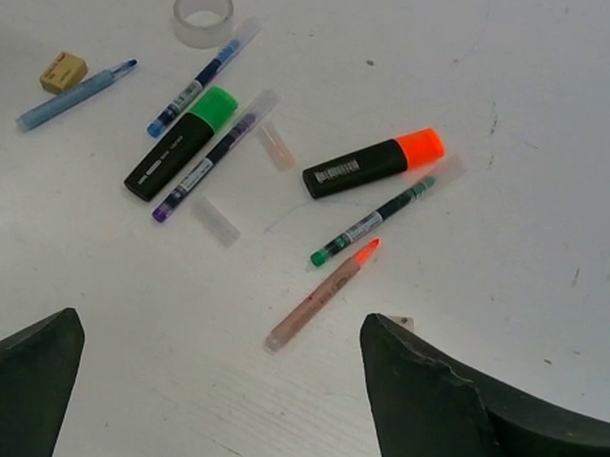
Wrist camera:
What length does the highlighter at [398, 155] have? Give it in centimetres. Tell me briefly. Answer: Roughly 11 cm.
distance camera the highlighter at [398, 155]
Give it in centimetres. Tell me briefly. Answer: Depth: 38 cm.
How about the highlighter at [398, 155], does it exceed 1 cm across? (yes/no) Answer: Yes.
